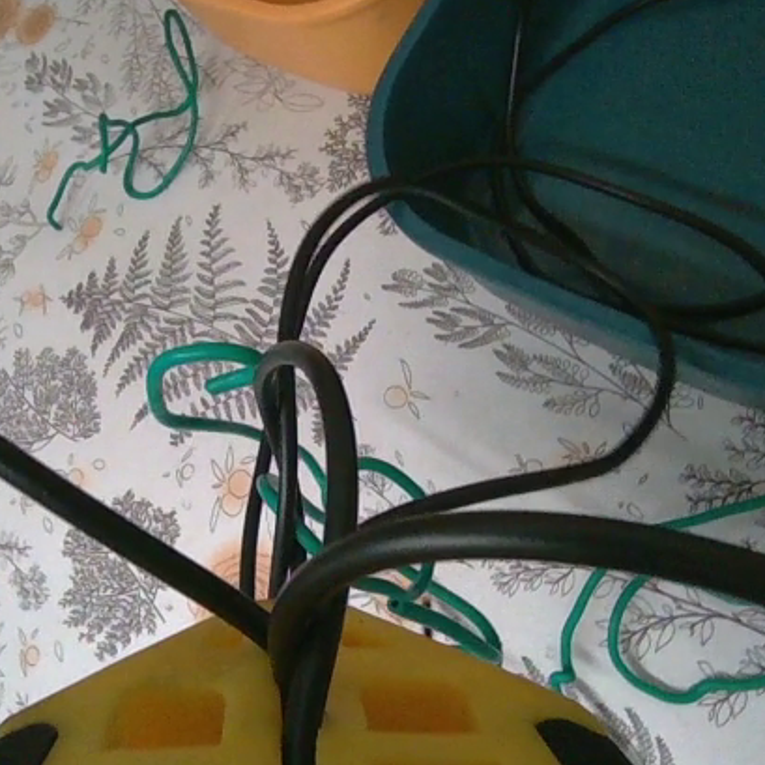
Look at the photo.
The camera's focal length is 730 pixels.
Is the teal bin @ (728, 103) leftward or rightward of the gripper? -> right
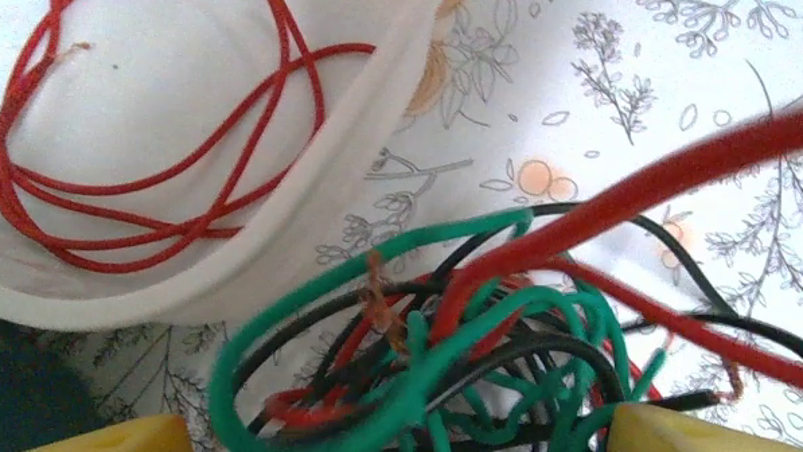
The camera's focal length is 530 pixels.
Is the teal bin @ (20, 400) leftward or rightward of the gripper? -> left
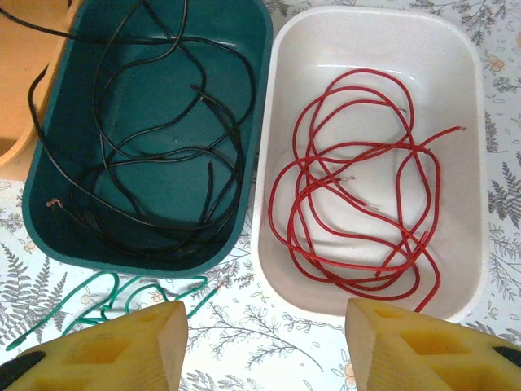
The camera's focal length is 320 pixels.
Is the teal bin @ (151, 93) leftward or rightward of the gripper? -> left
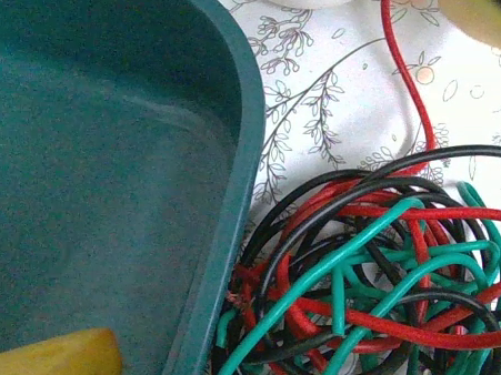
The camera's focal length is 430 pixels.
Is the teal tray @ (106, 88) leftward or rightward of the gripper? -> left
